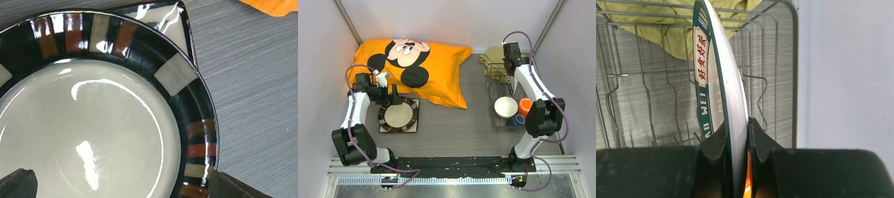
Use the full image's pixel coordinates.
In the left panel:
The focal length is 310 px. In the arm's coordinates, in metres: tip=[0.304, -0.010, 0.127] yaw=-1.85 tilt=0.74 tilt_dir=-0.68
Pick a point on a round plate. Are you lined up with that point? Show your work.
Round plate: pixel (73, 152)
Spot straight below the gripper: (80, 138)
Offset right in the picture ≈ -0.006 m
Offset up in the picture ≈ -0.011 m
Picture right, in the arm's axes = (cos(yaw), sin(yaw)) = (cos(-1.85), sin(-1.85)) = (-0.276, -0.961)
Picture up, in the arm's axes = (-sin(yaw), cos(yaw)) = (0.961, -0.276)
Move = offset right × picture right + offset up × picture up = -0.006 × (-0.276, -0.961) + (-0.011) × (0.961, -0.276) = (-0.009, 0.009) m
New position = tip + move = (0.304, -0.010) + (-0.009, 0.009) = (0.295, -0.001) m
Distance to move = √((-0.009)² + 0.009²) = 0.013 m
Lined up (within 0.02 m)? 0.013 < 0.02, so yes
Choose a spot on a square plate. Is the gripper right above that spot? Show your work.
Square plate: pixel (171, 15)
Spot straight below the gripper: (80, 138)
Offset right in the picture ≈ 0.073 m
Offset up in the picture ≈ 0.094 m
Picture right, in the arm's axes = (cos(yaw), sin(yaw)) = (cos(-1.85), sin(-1.85)) = (-0.276, -0.961)
Picture up, in the arm's axes = (-sin(yaw), cos(yaw)) = (0.961, -0.276)
Move = offset right × picture right + offset up × picture up = 0.073 × (-0.276, -0.961) + 0.094 × (0.961, -0.276) = (0.070, -0.096) m
New position = tip + move = (0.304, -0.010) + (0.070, -0.096) = (0.374, -0.106) m
Distance to move = √(0.070² + (-0.096)²) = 0.119 m
Lined up (within 0.02 m)? 0.119 ≥ 0.02, so no
